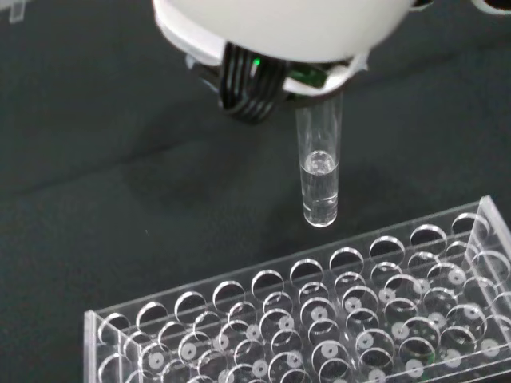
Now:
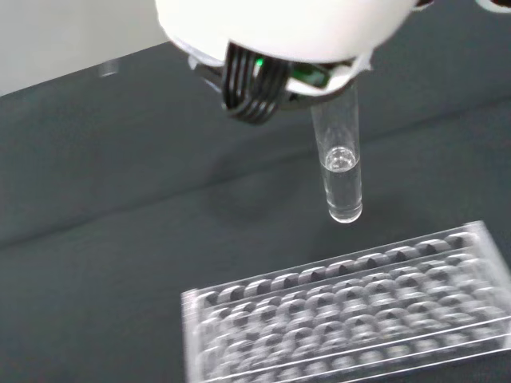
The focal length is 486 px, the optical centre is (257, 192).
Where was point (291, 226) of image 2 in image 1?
[234, 210]
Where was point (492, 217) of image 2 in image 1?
[497, 190]
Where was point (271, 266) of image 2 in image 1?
[207, 266]
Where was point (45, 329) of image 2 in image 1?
out of view
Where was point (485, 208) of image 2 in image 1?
[487, 178]
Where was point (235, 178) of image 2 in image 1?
[160, 149]
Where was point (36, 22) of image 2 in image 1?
out of view
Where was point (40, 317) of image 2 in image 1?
out of view
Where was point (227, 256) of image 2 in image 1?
[149, 254]
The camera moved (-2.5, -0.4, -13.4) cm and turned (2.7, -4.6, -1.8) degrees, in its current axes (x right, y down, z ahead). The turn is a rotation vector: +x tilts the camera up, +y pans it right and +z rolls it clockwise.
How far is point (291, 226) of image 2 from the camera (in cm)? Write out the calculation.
Same point in image 1: (234, 210)
Lens distortion: small
With the camera's turn undone = (234, 210) rotated by (-2.7, 4.6, 1.8) degrees = (272, 233)
Parallax in x = 272 - 291 = -19 px
Pixels from centre = 272 - 257 = 15 px
Depth = (focal length * move right - pixels from centre * move ahead) / parallax = (486 * (-2.5) - 15 * (-13.4)) / (-19) = (-1215 - (-201)) / (-19) = -1014 / (-19) = 53.4 cm
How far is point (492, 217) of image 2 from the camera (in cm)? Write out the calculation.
Same point in image 1: (497, 190)
Lens distortion: small
With the camera's turn undone = (497, 190) rotated by (-2.7, 4.6, 1.8) degrees = (548, 222)
Parallax in x = 548 - 492 = 56 px
Pixels from centre = 548 - 257 = 291 px
Depth = (focal length * move right - pixels from centre * move ahead) / parallax = (486 * (-2.5) - 291 * (-13.4)) / 56 = (-1215 - (-3899.4)) / 56 = 2684.4 / 56 = 47.9 cm
